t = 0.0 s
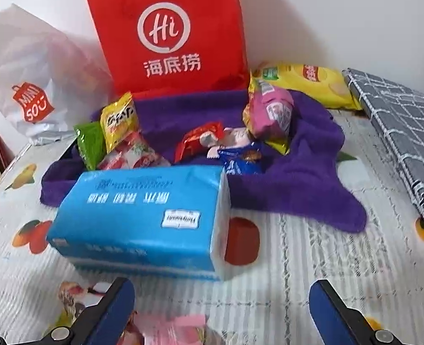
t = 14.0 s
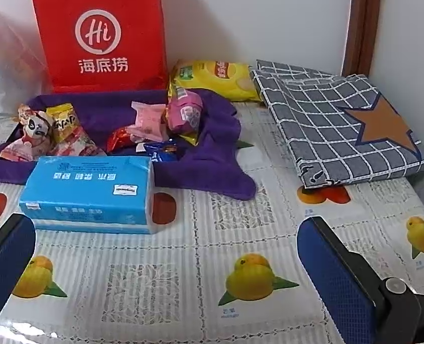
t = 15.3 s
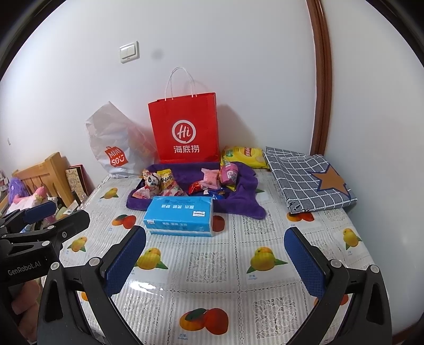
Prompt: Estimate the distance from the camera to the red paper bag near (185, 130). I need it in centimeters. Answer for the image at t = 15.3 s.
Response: 52.6 cm

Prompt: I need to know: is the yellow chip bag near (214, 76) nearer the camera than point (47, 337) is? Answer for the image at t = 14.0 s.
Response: no

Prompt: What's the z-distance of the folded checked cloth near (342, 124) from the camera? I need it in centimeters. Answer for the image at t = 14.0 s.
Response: 51.5 cm

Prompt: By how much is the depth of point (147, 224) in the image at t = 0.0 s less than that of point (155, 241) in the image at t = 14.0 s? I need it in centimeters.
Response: 17.4 cm

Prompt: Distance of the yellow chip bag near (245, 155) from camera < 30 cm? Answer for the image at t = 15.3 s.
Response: no

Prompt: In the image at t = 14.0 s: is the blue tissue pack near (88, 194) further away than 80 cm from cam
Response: no

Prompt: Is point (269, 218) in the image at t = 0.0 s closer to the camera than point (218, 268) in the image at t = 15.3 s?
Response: yes

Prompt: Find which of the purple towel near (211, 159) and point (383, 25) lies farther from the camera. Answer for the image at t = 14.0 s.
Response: point (383, 25)

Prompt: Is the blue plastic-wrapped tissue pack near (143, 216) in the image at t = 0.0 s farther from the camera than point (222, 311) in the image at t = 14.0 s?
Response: no

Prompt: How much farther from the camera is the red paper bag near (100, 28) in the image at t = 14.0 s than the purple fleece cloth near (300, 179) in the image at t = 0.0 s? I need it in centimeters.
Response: 24.0 cm

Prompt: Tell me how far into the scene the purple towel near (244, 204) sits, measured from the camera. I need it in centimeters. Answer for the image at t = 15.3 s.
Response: 40.1 cm

